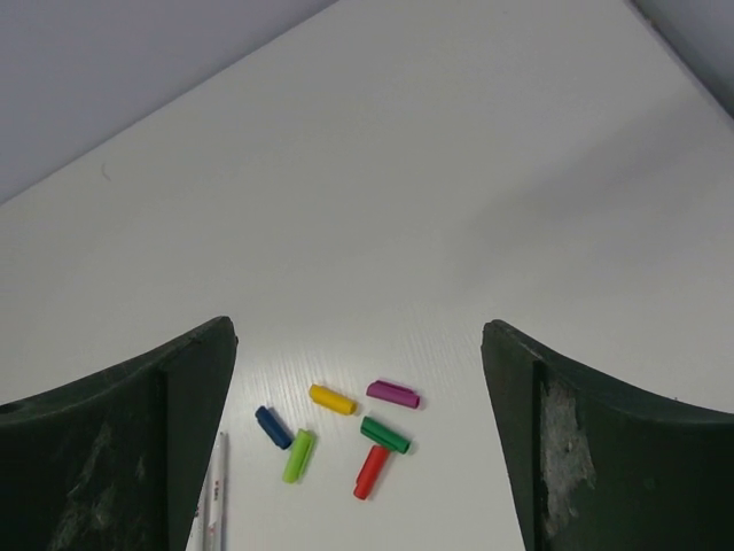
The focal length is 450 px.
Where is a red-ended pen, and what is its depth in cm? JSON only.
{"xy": [379, 456], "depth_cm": 34.1}
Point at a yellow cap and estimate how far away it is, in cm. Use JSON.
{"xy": [325, 396], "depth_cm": 37.2}
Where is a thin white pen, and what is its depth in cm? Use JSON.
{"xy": [215, 499], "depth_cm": 11.2}
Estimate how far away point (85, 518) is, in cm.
6.6
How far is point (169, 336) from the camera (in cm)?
46.8
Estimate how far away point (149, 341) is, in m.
0.47
